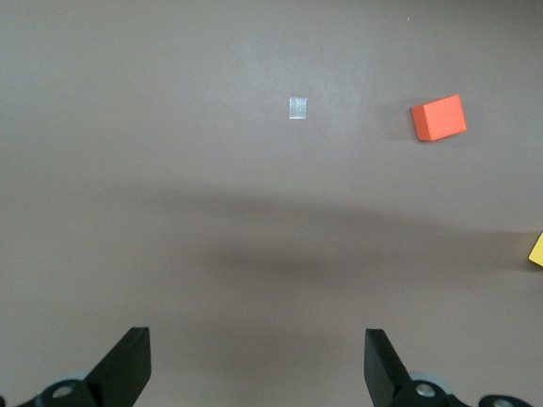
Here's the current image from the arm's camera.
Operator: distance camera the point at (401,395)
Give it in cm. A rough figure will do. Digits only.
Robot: 11
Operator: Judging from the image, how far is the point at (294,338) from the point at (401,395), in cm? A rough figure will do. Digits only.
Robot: 51
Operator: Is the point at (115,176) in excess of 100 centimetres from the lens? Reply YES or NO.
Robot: NO
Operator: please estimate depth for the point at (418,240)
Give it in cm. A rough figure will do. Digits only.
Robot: 55
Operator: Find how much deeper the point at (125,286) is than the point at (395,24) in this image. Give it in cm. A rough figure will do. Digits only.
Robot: 8
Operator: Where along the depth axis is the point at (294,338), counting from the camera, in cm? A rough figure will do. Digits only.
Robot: 59
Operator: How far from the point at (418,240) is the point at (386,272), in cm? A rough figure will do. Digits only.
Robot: 7
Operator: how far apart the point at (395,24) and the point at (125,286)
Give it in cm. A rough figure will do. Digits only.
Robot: 56
